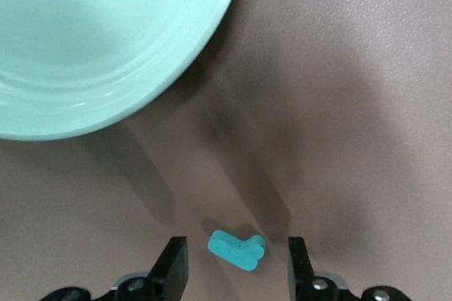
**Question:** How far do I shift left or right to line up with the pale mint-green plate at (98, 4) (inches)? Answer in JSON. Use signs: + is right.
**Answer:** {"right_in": -2.3}

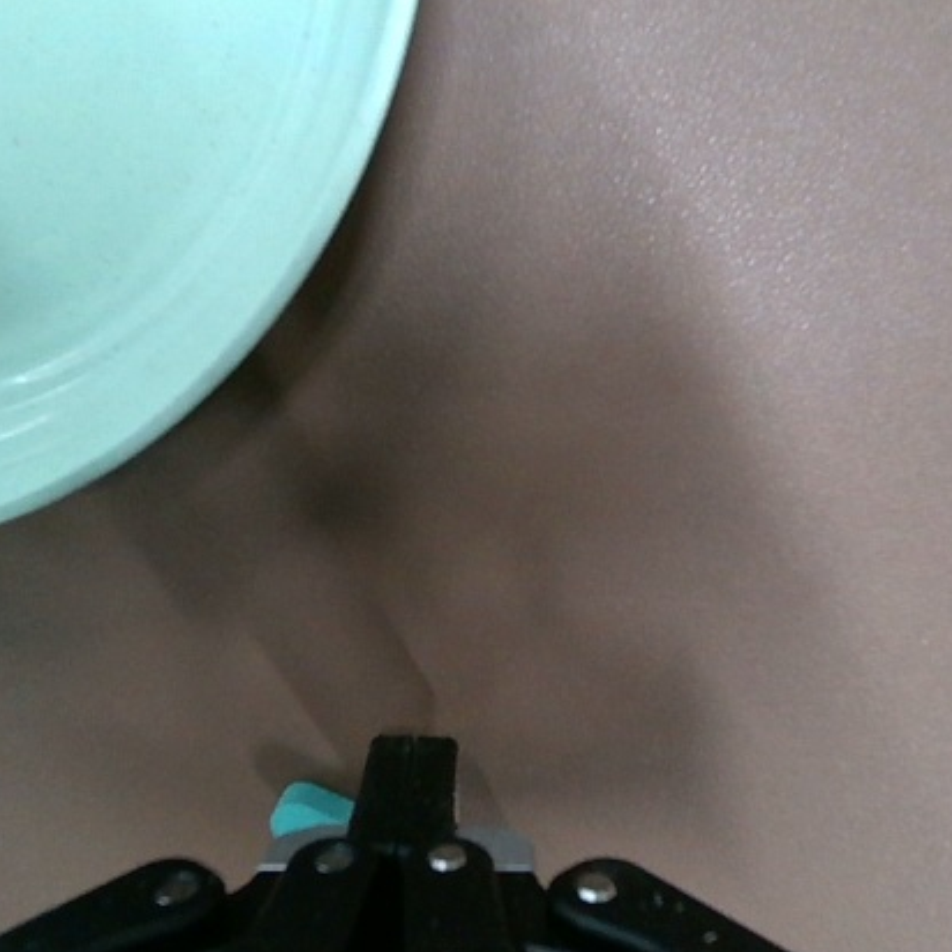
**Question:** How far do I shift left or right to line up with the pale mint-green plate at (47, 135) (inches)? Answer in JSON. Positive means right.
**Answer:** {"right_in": -2.2}

